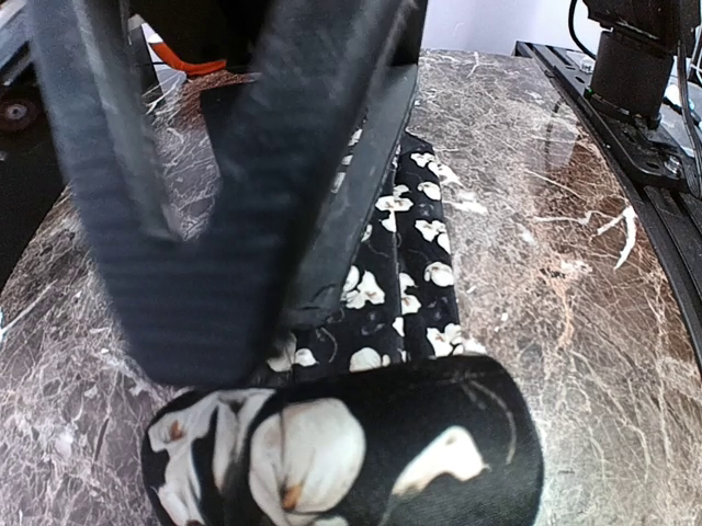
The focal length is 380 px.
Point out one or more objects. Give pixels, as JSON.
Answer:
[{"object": "thick roll", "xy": [362, 449]}, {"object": "tie", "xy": [411, 252]}]

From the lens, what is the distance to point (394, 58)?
0.317 feet

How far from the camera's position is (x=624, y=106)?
0.208 m

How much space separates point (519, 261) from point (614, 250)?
0.178 ft

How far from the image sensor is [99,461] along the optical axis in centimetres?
10.1

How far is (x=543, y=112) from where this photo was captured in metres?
0.241

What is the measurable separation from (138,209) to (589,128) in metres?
0.295

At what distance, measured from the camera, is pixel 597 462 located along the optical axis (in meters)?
0.088

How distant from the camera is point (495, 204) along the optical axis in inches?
6.82

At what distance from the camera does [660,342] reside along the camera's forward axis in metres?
0.111

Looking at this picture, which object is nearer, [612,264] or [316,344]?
[316,344]

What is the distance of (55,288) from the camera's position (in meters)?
0.161

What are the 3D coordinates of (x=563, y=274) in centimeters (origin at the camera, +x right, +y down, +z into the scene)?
(9.4, 0.4, 14.0)

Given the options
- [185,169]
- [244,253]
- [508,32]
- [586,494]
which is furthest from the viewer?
[508,32]

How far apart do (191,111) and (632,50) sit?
1.158ft

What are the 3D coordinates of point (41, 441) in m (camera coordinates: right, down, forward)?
(-0.120, 0.071, 0.105)

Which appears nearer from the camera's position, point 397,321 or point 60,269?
point 397,321

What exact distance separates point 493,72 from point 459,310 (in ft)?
0.892
